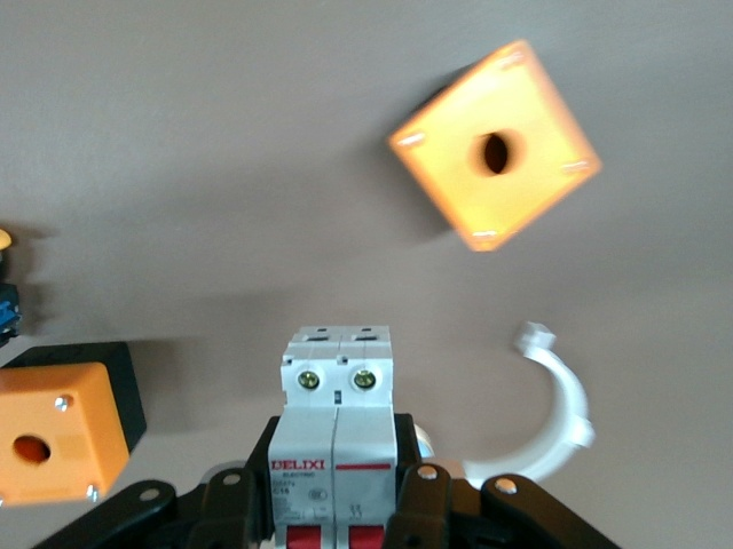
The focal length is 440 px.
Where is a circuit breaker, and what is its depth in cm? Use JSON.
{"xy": [338, 424], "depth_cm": 13.3}
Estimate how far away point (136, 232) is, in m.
0.29
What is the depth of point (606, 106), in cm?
27.8
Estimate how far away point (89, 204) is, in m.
0.28
